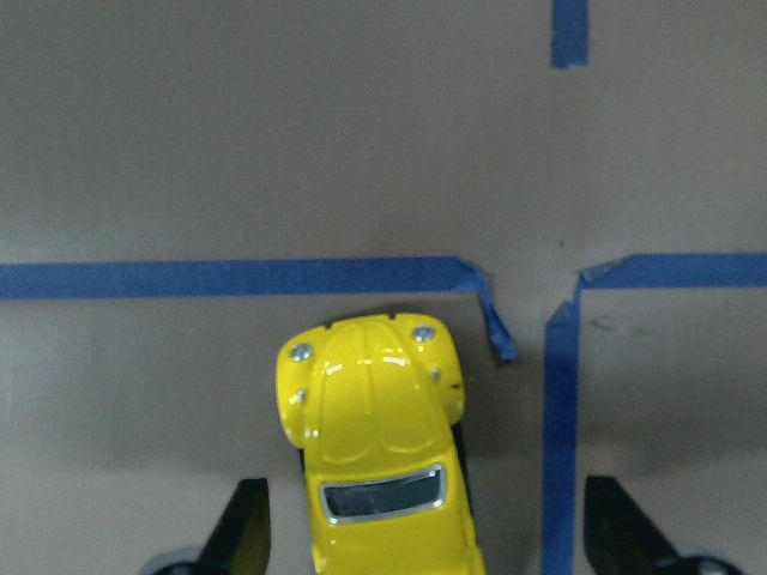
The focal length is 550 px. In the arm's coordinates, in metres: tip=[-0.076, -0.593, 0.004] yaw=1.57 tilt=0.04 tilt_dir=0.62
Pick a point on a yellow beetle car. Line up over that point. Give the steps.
Yellow beetle car: pixel (373, 454)
Where the gripper would land: (429, 488)
Error right in the picture ≈ -0.016 m
Error up in the picture ≈ 0.021 m
Picture right, in the arm's axes = (cos(yaw), sin(yaw)) = (cos(1.57), sin(1.57)) = (0.001, 1.000)
Picture up, in the arm's axes = (-sin(yaw), cos(yaw)) = (-1.000, 0.001)
Move = error right * picture right + error up * picture up = -0.016 * (0.001, 1.000) + 0.021 * (-1.000, 0.001) = (-0.021, -0.016) m
New position = tip + move = (-0.076, -0.593) + (-0.021, -0.016) = (-0.097, -0.609) m
Distance to move = sqrt((-0.021)^2 + (-0.016)^2) = 0.026 m
Lined up before the move (within 0.02 m)? 0.026 >= 0.02, so no
